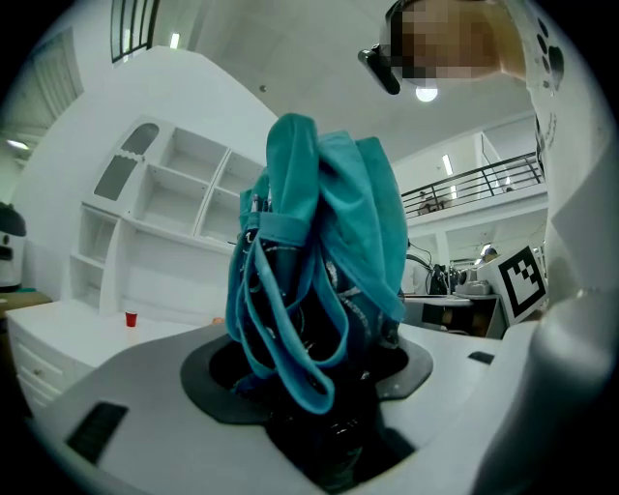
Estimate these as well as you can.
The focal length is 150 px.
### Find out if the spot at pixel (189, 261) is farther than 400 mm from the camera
Yes.

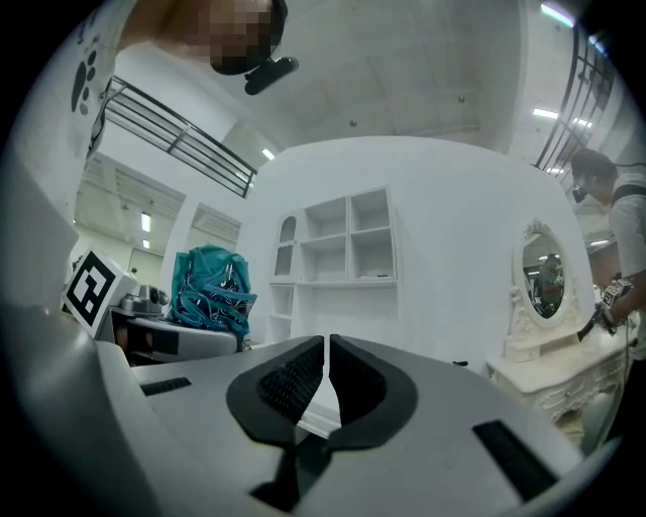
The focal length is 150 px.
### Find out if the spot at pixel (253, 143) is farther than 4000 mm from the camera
No.

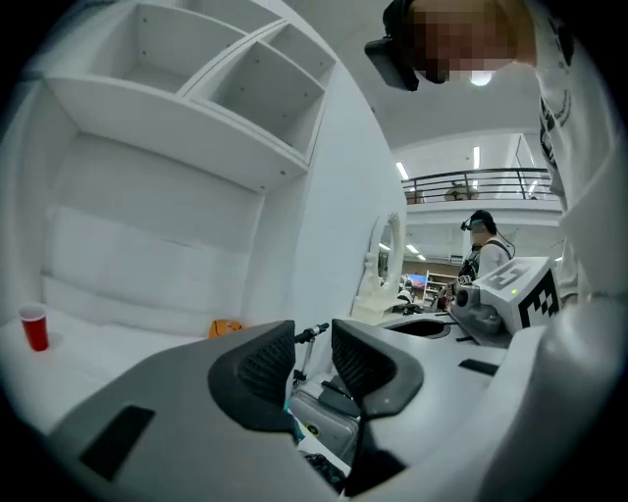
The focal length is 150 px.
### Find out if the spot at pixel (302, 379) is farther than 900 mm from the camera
No.

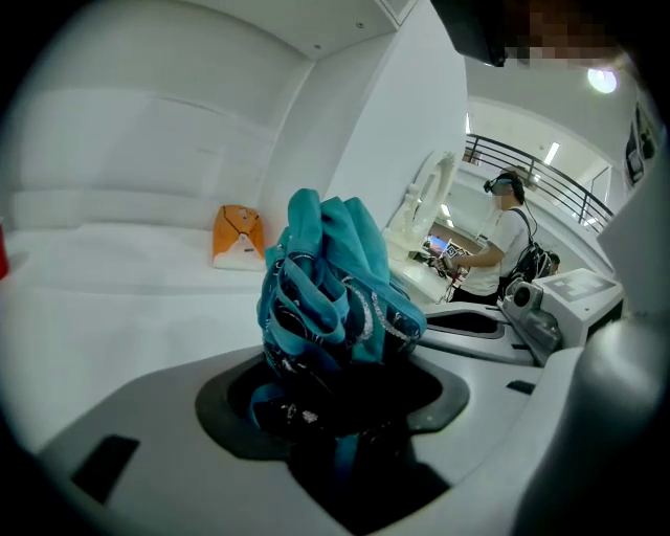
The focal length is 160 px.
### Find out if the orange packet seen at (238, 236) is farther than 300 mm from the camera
No.

